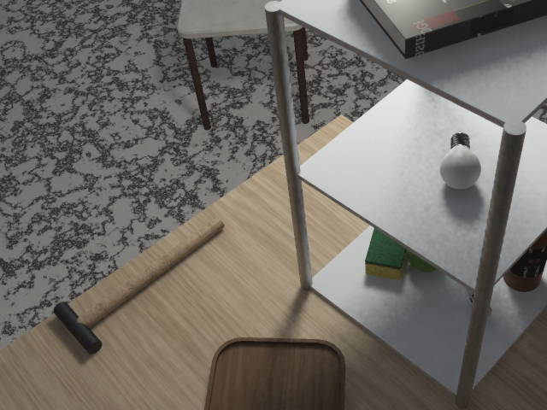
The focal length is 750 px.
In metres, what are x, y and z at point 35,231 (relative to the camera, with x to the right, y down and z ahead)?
(-0.838, 0.092, 2.654)

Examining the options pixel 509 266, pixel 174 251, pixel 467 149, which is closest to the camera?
pixel 509 266

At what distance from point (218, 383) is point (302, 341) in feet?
0.483

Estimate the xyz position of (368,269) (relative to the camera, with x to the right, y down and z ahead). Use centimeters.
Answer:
(16.0, 10.8, 126.3)

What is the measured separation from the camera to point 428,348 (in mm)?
1173

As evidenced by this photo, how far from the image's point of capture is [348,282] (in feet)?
4.167

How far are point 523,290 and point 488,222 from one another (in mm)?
474

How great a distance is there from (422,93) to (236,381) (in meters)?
0.529

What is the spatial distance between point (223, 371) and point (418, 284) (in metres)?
0.351

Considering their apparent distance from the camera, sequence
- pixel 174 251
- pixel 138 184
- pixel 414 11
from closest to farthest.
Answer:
pixel 414 11
pixel 174 251
pixel 138 184

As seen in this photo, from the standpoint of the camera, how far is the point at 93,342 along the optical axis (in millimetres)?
1221

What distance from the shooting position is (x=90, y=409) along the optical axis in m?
1.173

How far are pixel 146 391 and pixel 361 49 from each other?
0.667 metres

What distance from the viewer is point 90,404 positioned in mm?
1179

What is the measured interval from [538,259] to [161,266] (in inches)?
24.51

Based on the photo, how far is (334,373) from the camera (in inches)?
45.95

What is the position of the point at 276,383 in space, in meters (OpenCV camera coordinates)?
(0.005, 0.276, 1.167)

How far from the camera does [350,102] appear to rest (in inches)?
115.10

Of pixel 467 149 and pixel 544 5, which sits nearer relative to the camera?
pixel 544 5

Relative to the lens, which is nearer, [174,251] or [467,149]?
[467,149]

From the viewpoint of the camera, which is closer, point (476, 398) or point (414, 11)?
point (414, 11)

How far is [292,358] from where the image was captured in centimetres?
119.2

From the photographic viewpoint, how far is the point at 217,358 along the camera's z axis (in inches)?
47.24
